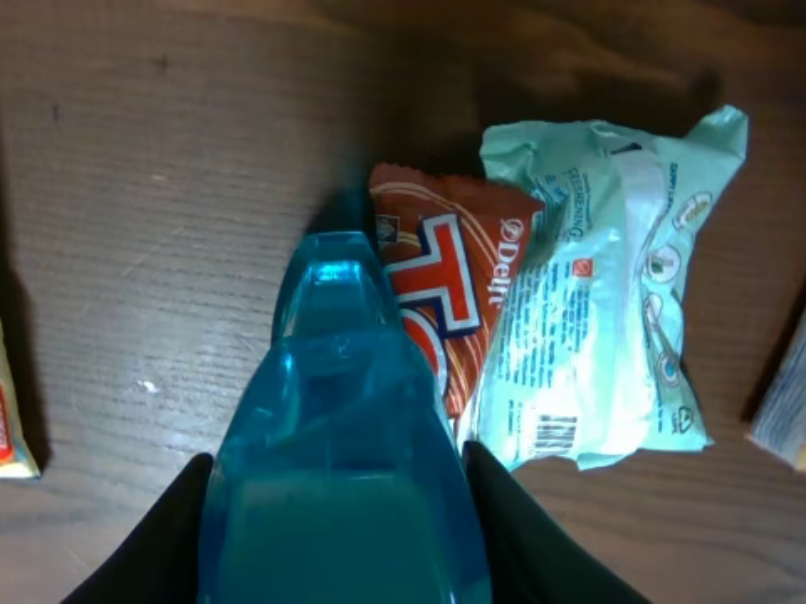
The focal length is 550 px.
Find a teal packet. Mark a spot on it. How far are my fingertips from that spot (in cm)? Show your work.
Where the fingertips would meet: at (326, 499), depth: about 9.5 cm
Teal packet: at (585, 391), depth: about 16.2 cm
Ahead = object depth - fingertip depth = 16.2 - 9.5 = 6.7 cm
Right of the fingertips: about 7.7 cm
Down from the fingertips: about -0.7 cm
Total distance = sqrt(ahead^2 + right^2 + down^2) = sqrt(6.7^2 + 7.7^2 + (-0.7)^2) = 10.2 cm
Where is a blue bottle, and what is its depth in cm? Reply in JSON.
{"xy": [341, 525], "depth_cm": 7.1}
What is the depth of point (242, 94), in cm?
17.0
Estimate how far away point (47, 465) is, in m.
0.204
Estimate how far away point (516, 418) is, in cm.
16.5
